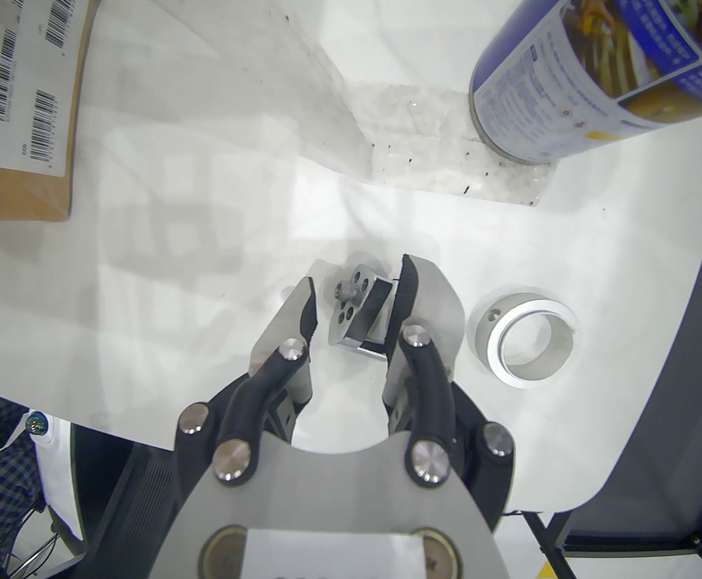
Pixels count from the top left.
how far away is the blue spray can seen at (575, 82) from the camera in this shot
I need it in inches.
2.7in

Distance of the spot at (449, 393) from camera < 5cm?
No

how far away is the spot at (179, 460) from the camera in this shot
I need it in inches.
2.5in

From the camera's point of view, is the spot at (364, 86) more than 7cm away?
Yes

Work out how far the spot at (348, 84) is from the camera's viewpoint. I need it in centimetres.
12.2cm

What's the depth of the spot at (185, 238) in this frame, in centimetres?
14.0cm

